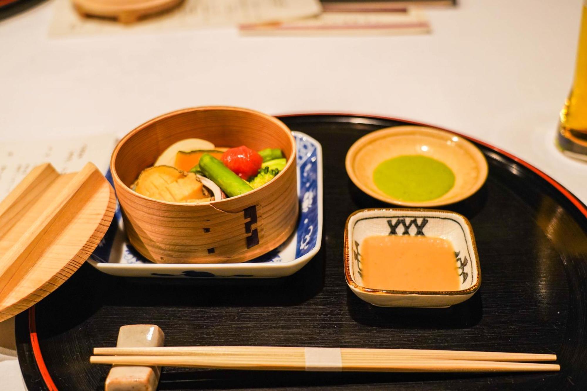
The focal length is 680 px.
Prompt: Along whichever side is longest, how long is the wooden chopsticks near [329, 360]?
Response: 9.5 inches

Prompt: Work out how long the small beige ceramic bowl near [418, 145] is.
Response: 4.0 inches

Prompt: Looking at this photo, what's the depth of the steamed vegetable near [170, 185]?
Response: 16.0 inches

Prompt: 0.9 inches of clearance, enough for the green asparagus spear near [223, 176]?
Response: Yes

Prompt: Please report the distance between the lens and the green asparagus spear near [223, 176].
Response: 16.5 inches

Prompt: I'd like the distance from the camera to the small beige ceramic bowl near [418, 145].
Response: 20.0 inches

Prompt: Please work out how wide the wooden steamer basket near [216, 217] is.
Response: 4.2 inches

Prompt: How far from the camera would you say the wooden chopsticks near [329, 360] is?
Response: 13.8 inches

